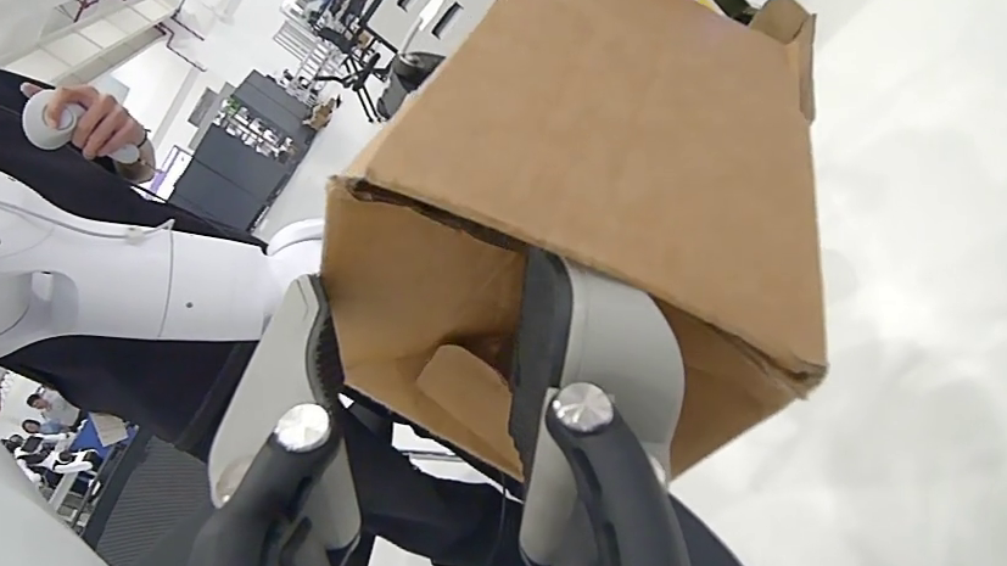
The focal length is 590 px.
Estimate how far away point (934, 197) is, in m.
0.38
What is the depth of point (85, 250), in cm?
41.1
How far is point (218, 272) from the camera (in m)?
0.46
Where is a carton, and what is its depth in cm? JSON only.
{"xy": [615, 127], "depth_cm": 13.0}
